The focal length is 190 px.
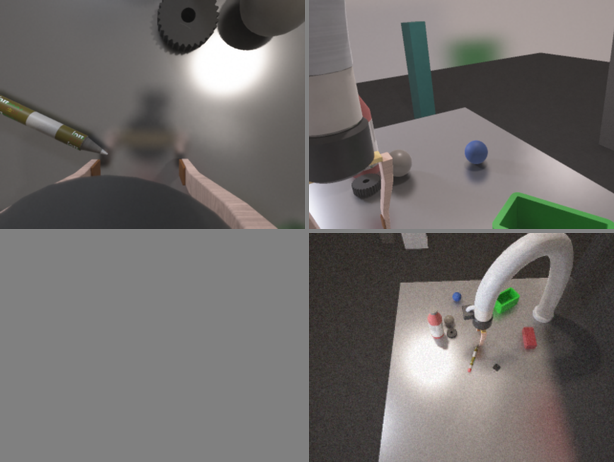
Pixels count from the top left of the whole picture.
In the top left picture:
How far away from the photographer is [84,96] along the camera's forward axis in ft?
0.532

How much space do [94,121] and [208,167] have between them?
10.4 cm

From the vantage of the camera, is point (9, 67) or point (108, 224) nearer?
point (108, 224)

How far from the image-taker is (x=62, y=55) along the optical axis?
16.0cm

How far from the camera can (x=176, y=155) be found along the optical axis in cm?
16.4

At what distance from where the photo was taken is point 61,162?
0.166 meters

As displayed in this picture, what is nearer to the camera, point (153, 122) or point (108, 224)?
point (108, 224)

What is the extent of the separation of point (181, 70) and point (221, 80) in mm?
34

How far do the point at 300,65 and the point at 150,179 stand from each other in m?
0.156

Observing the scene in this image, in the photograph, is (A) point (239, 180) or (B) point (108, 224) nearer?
(B) point (108, 224)

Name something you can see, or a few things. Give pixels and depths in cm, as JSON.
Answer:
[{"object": "gear", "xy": [184, 30], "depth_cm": 14.3}, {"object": "marker", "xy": [47, 126], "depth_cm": 15.1}]

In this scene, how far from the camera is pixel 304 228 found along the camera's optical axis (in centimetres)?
16.7

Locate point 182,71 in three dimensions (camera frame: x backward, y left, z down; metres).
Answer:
(-0.159, -0.025, -0.036)

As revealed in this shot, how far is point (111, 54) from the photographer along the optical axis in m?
0.159

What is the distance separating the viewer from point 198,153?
164mm

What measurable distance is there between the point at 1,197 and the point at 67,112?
0.096 metres

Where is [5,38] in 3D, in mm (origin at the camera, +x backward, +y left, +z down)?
(-160, 122, -63)

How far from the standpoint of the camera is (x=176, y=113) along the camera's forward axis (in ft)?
0.531
